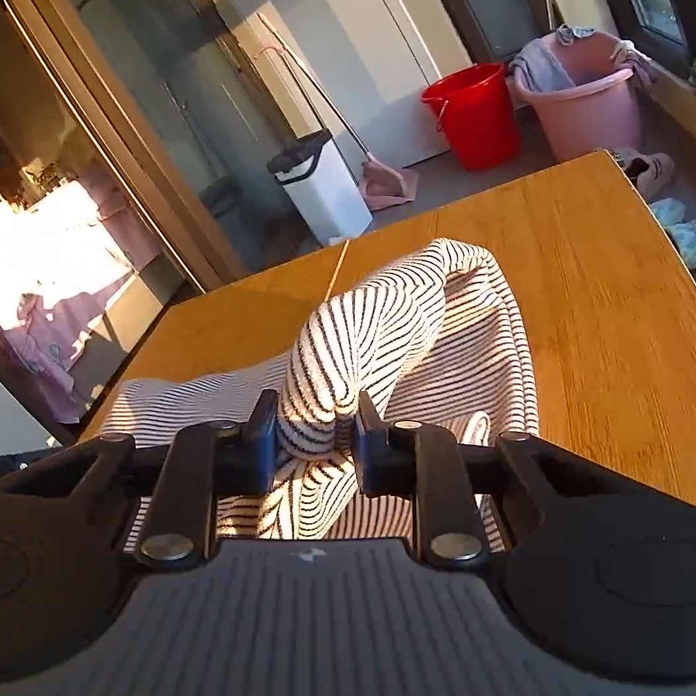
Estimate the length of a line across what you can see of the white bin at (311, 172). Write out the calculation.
Real size ≈ 23.3 cm
Edges: (295, 205), (352, 175)
Size in the image = √((352 - 295)² + (205 - 175)²) = 64 px
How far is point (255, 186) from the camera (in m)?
2.017
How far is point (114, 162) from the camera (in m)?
1.307
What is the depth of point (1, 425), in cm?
72.4
